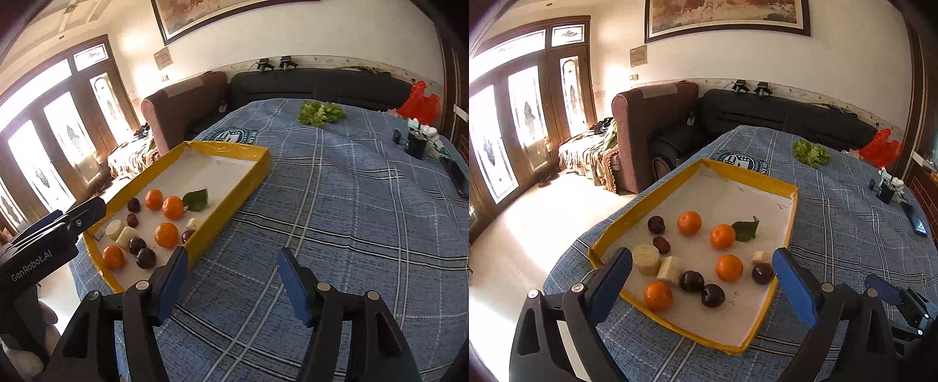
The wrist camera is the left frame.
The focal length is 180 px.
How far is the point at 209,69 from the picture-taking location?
1.63 meters

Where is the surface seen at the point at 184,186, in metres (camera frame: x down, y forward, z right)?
(-0.031, 0.337, -0.091)

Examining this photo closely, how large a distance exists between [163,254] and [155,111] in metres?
1.25

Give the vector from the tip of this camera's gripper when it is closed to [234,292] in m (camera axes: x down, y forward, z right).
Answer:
(0.059, 0.046, 0.002)

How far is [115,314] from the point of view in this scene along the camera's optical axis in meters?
0.06

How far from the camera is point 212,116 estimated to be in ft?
4.76

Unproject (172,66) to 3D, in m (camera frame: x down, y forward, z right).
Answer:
(-1.800, 1.785, -0.784)

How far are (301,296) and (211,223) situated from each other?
153mm

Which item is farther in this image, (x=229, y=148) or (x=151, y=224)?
(x=229, y=148)

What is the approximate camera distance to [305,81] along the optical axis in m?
1.11

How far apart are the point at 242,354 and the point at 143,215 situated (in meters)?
0.27

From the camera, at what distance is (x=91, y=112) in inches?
77.63

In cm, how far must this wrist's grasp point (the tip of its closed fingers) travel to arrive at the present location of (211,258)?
9.4

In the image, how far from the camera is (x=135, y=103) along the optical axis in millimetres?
2571

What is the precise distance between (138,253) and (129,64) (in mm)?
3320

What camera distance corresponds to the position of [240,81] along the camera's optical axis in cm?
137.9

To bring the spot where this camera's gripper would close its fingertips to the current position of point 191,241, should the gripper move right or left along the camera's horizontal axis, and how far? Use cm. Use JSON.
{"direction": "left", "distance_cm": 4.5}

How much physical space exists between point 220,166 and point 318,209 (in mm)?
212

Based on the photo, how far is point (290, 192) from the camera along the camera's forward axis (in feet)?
0.88

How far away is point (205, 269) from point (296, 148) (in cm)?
28.4

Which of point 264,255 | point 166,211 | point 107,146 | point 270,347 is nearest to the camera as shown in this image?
point 270,347

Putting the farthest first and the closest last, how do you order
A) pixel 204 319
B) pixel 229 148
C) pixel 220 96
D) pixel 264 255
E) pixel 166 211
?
pixel 220 96
pixel 229 148
pixel 166 211
pixel 264 255
pixel 204 319

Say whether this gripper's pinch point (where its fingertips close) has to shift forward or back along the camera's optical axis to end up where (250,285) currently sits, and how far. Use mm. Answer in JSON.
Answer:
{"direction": "forward", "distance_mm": 49}

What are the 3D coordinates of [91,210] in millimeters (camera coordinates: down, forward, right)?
(6, 106, -106)

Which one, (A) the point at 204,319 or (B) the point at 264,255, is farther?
(B) the point at 264,255

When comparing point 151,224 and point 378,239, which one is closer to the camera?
point 378,239

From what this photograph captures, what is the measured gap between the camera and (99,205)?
4.58 inches
